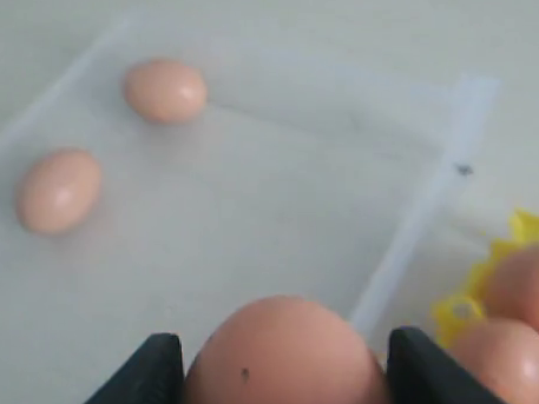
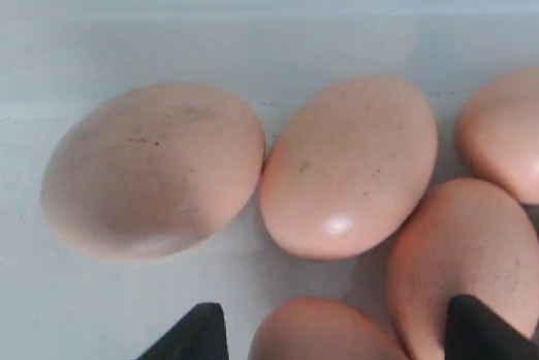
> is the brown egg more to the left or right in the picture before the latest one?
left
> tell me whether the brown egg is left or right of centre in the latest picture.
left
